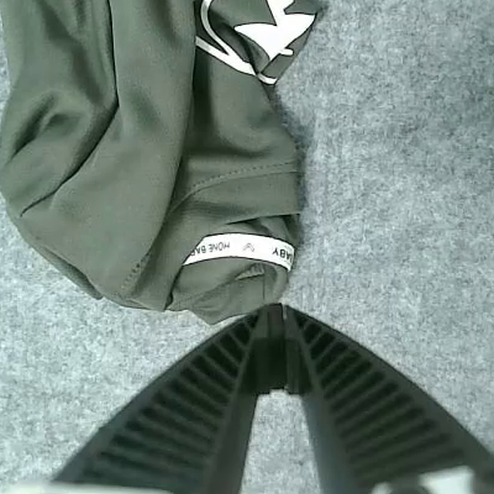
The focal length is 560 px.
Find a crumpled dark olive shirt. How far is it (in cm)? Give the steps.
Position in the image: (135, 113)
Edge pixels: (1, 125), (284, 125)
Span in the image = 284 − 1 = 283 px
Actual span ≈ 11.3 cm
Depth = focal length × actual span / span in the image = 560 × 11.3 / 283 = 22.4 cm
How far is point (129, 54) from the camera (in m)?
0.21
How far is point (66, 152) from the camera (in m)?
0.22
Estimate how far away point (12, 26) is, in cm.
23.0
